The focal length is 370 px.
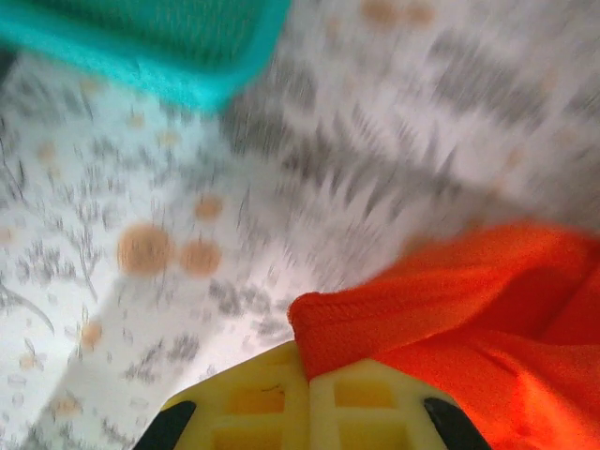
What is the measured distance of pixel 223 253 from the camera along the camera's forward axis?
0.906 feet

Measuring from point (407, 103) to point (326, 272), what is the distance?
0.171 metres

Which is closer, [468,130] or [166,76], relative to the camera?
[166,76]

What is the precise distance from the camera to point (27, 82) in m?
0.285

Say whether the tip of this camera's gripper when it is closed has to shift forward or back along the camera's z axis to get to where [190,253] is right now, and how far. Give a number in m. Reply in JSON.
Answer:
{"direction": "forward", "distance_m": 0.179}

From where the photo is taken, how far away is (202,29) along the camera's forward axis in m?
0.313

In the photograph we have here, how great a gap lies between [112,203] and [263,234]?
11.6 centimetres

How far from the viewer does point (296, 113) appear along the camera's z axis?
311 mm

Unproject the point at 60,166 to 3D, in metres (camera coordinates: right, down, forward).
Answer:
(-0.184, -0.045, 0.274)

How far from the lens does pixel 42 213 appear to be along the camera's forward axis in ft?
0.869

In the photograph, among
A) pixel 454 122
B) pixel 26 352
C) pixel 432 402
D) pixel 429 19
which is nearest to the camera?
pixel 432 402

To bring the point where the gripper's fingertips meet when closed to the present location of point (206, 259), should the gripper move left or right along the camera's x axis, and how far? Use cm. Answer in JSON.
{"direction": "left", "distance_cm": 7.4}

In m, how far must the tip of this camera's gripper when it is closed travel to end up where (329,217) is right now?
0.205

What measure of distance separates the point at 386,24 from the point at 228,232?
249mm

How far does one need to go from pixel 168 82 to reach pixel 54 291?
16.8 centimetres

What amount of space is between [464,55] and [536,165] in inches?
4.92

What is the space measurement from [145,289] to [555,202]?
354 millimetres

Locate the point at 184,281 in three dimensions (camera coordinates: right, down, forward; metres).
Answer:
(-0.087, 0.041, 0.268)

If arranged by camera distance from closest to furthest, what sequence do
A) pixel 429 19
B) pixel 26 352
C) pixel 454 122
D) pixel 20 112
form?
pixel 26 352 < pixel 20 112 < pixel 454 122 < pixel 429 19

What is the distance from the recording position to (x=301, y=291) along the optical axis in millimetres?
278

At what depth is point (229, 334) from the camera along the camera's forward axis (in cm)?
26.4

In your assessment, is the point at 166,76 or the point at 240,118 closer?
the point at 166,76

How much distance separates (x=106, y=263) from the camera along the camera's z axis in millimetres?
263

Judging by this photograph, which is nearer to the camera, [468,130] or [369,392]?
[369,392]

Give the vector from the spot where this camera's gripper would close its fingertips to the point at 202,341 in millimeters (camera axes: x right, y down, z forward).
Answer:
(-74, 49, 166)

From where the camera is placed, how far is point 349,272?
11.26 inches

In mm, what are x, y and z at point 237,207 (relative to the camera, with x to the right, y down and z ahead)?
(-51, -14, 286)
